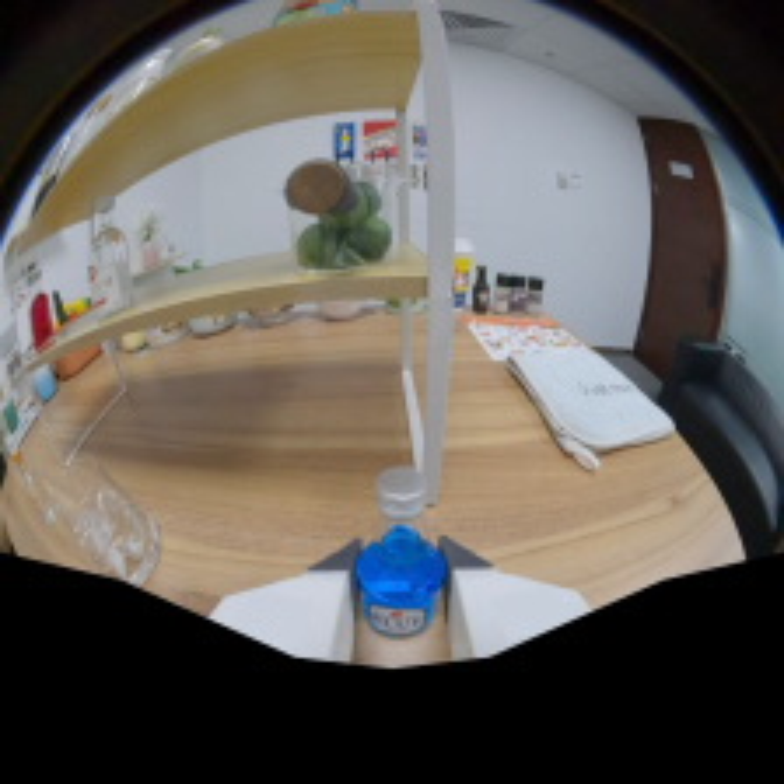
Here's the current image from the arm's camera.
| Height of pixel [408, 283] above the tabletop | 15.7 centimeters. |
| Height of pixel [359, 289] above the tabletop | 15.4 centimeters. |
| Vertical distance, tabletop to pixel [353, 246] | 17.3 centimeters. |
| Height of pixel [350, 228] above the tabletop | 18.2 centimeters. |
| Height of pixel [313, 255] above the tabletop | 17.0 centimeters. |
